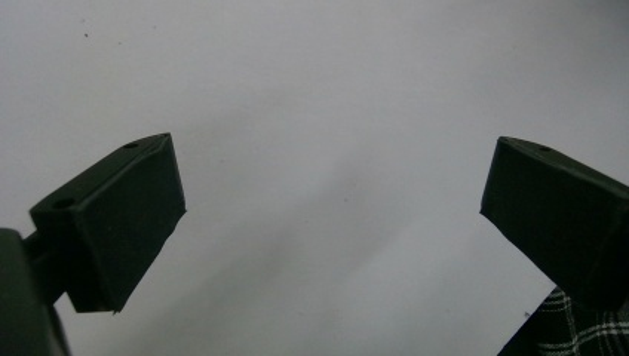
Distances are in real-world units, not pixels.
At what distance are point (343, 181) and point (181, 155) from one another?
0.281ft

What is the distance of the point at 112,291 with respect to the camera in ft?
0.209

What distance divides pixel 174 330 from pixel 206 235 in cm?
4.1

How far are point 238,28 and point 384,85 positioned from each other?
0.104m

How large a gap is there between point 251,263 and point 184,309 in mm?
33

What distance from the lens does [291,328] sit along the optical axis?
5.39 inches

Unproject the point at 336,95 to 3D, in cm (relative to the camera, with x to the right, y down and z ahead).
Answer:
(1.3, -5.1, 19.9)

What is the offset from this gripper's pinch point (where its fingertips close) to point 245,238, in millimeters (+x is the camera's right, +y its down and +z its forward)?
(-37, 33, 45)

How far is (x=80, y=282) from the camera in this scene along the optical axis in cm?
6.1

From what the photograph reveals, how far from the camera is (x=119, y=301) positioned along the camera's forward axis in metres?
0.066

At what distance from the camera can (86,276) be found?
0.197ft

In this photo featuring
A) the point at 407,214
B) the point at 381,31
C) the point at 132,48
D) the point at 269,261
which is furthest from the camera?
the point at 381,31

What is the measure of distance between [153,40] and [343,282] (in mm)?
183

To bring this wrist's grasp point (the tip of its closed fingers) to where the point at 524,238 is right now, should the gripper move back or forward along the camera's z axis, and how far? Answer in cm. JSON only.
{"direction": "back", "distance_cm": 3.6}

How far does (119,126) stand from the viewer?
170 millimetres

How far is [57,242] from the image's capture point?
0.186 feet

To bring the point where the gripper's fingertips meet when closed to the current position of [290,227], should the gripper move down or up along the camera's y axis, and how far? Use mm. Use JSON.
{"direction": "down", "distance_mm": 29}

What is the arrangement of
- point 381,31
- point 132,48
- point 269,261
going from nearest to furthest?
point 269,261 → point 132,48 → point 381,31

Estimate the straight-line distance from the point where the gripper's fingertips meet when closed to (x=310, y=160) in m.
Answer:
0.068

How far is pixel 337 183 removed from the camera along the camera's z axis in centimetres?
17.1

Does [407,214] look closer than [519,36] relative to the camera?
Yes

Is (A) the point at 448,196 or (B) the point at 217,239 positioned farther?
(A) the point at 448,196

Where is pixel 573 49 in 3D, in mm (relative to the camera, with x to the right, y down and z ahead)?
(204, -102, 252)

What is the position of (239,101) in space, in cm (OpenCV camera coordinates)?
(-4.4, -4.5, 18.7)

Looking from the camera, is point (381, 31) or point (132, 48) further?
point (381, 31)

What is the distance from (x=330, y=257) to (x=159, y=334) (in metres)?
0.078

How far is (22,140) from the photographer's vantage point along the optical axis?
160 mm
